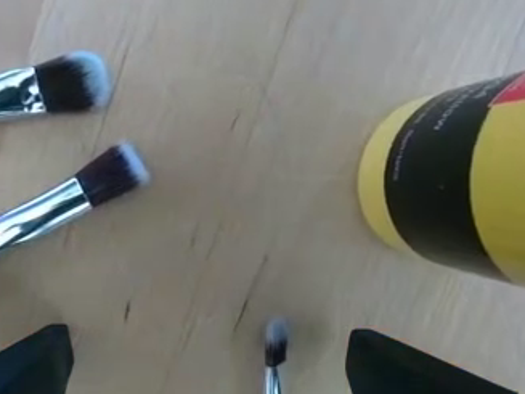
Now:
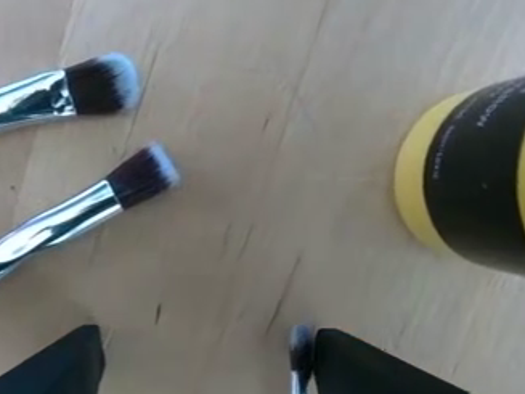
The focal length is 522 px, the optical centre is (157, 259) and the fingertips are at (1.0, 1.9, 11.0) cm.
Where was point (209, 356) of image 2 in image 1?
[179, 352]
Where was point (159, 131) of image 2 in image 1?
[129, 129]
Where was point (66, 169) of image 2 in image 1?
[36, 166]
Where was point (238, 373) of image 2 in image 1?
[208, 369]
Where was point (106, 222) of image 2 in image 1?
[75, 220]
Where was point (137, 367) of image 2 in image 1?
[106, 364]
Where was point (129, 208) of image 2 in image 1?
[98, 205]
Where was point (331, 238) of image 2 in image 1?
[297, 237]
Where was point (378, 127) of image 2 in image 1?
[343, 128]
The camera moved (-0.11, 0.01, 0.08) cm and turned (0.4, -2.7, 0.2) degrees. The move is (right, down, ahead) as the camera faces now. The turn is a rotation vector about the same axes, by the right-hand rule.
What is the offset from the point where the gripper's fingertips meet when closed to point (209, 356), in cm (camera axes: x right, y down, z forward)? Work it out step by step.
Match in image 1: (179, 352)
Lens distortion: small
With the camera's turn undone = (179, 352) rotated by (-0.4, 2.7, -0.2) degrees = (204, 356)
Shift in x = 204 - 209 = -5 px, too small to triangulate
Estimated depth ≈ 9.8 cm
Right of the camera = (x - centre x) · depth / focal length = (209 - 157) · 9.8 / 522 = 1.0 cm
Down from the camera = (y - centre y) · depth / focal length = (356 - 259) · 9.8 / 522 = 1.8 cm
From the fingertips = (right, down, depth) - fingertips = (1.0, 1.8, 9.8) - (1.0, 1.9, 11.0) = (0.0, -0.1, -1.2) cm
Between the fingers? yes
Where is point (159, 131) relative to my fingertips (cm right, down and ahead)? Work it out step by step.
Match in image 1: (129, 129)
Lens distortion: small
With the camera's turn undone = (129, 129) rotated by (-0.4, 2.7, -0.2) degrees = (153, 133)
Shift in x = 153 - 159 = -6 px, too small to triangulate
Estimated depth ≈ 9.0 cm
Right of the camera = (x - centre x) · depth / focal length = (159 - 157) · 9.0 / 522 = 0.0 cm
Down from the camera = (y - centre y) · depth / focal length = (131 - 259) · 9.0 / 522 = -2.2 cm
From the fingertips = (right, down, depth) - fingertips = (0.0, -2.2, 9.0) - (1.0, 1.9, 11.0) = (-1.0, -4.1, -2.0) cm
Between the fingers? no
